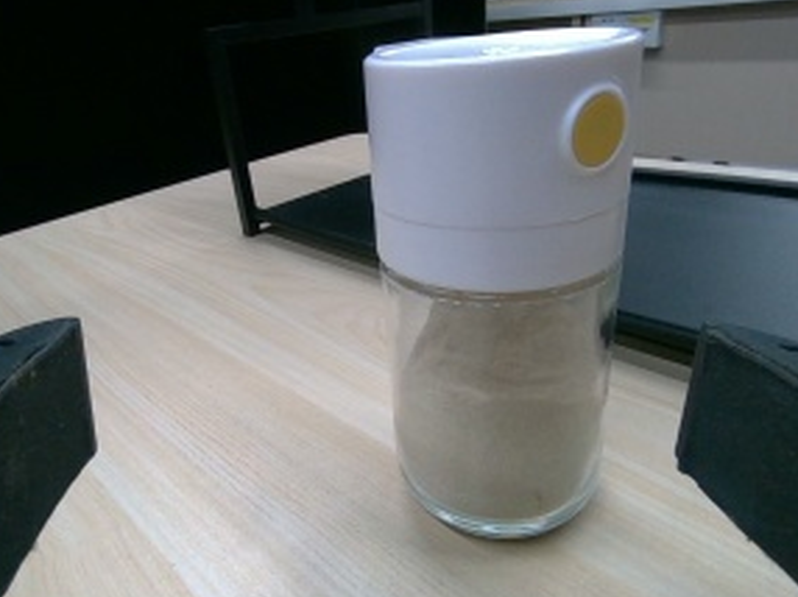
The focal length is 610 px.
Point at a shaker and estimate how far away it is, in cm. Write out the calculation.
Location: (495, 266)
Opposite edges: (386, 283), (618, 283)
Size in pixels = 618 − 386 = 232 px
True size ≈ 5.4 cm
Depth = focal length × true size / size in pixels = 610 × 5.4 / 232 = 14.2 cm
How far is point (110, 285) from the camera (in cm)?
37.2
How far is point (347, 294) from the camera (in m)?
0.32
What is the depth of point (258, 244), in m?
0.41
